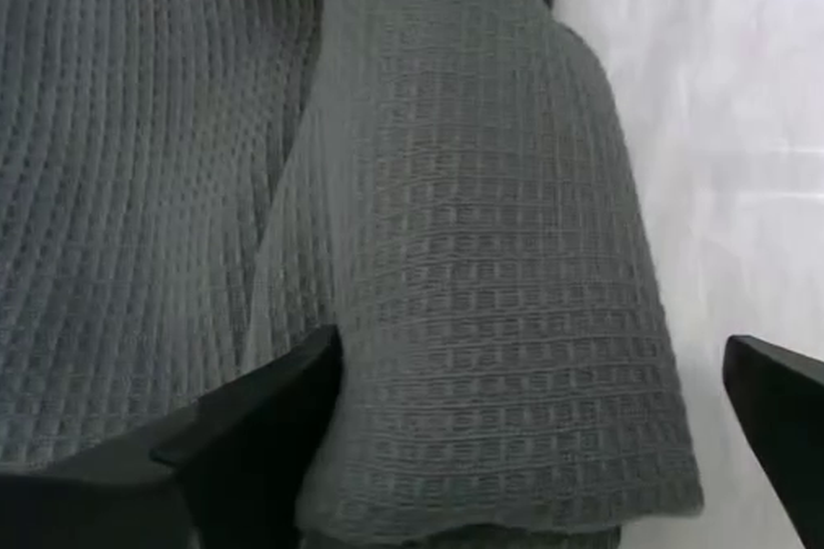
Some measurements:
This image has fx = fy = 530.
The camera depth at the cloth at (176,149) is 0.15 m.
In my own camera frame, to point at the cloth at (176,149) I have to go up.
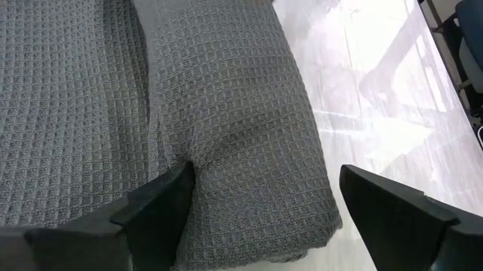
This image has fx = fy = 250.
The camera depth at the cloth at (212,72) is 0.11 m.
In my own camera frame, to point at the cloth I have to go up.
